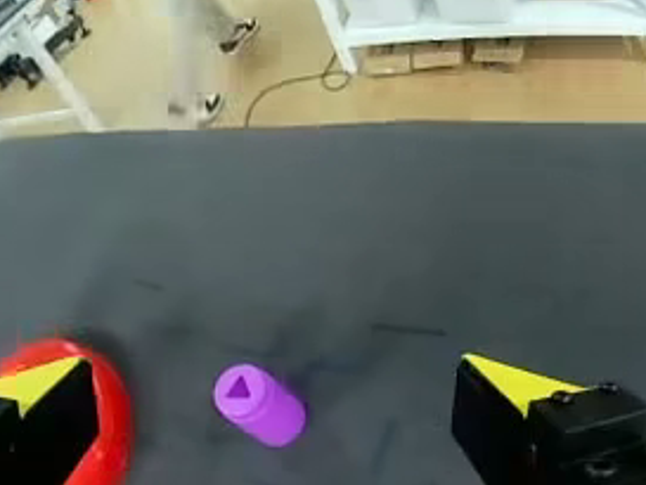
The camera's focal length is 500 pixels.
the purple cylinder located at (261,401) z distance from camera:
25 cm
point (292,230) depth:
38 cm
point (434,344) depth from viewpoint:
29 cm
